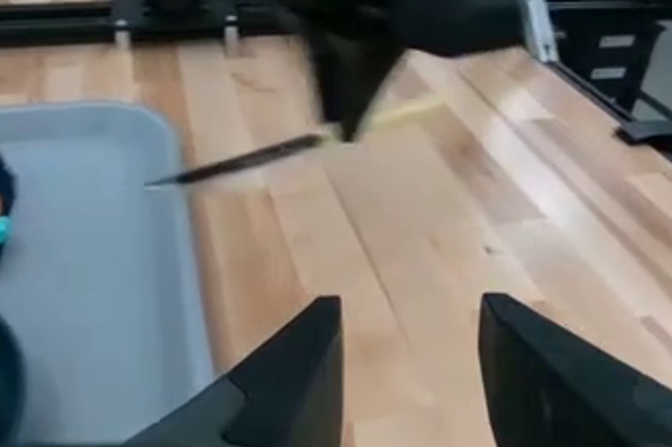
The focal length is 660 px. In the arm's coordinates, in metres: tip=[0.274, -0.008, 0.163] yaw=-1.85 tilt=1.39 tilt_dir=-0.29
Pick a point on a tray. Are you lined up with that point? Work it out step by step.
Tray: pixel (96, 294)
Spot straight below the gripper: below the image
Offset right in the image: about -0.150 m
Offset up in the image: about 0.199 m
Image right, in the arm's axes = (cos(yaw), sin(yaw)) = (cos(-1.85), sin(-1.85)) = (-0.276, -0.961)
Image up, in the arm's axes = (-sin(yaw), cos(yaw)) = (0.961, -0.276)
Move = offset right * image right + offset up * image up = -0.150 * (-0.276, -0.961) + 0.199 * (0.961, -0.276) = (0.233, 0.089) m
New position = tip + move = (0.274, -0.008) + (0.233, 0.089) = (0.507, 0.081) m
Distance to move = sqrt(0.233^2 + 0.089^2) = 0.249 m
Lined up (within 0.02 m)? 0.249 >= 0.02, so no
